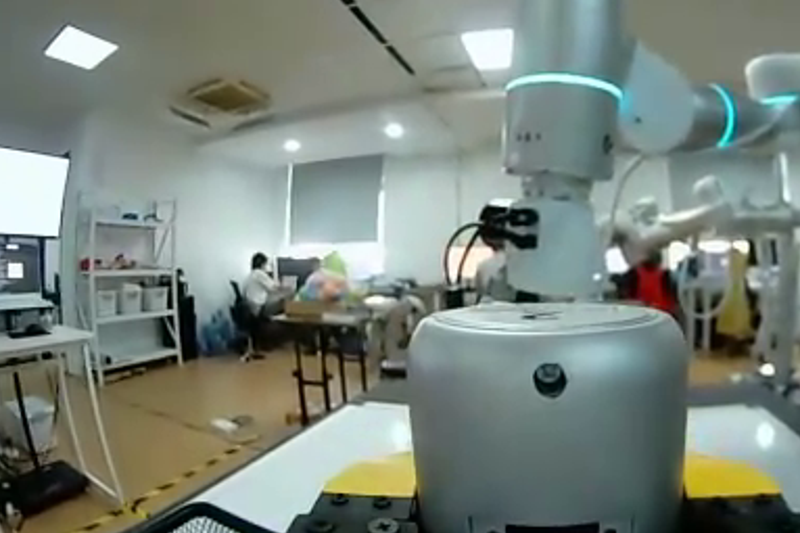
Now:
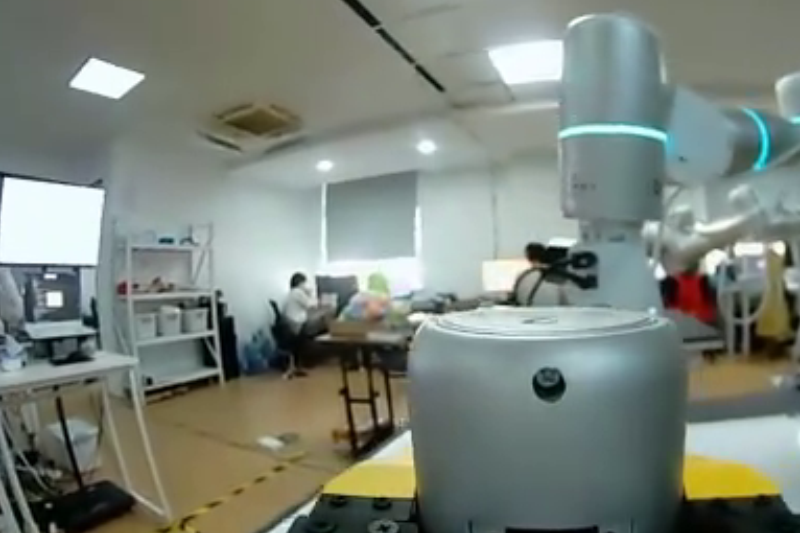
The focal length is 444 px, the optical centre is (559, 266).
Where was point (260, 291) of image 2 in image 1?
[221, 271]
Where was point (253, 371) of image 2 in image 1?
[212, 352]
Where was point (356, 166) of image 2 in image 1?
[323, 147]
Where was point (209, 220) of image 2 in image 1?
[174, 197]
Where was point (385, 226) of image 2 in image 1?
[349, 209]
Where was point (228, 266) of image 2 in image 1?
[192, 245]
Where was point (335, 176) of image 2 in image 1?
[302, 157]
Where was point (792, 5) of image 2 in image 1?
[771, 4]
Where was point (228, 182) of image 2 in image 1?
[195, 159]
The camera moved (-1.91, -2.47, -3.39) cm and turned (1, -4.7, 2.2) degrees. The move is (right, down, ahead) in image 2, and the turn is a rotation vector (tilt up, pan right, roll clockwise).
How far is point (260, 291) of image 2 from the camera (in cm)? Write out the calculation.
Match in image 1: (221, 271)
Lens distortion: too large to triangulate
Depth: about 457.5 cm
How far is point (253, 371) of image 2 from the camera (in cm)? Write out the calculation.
Match in image 1: (212, 352)
Lens distortion: too large to triangulate
Depth: about 426.2 cm
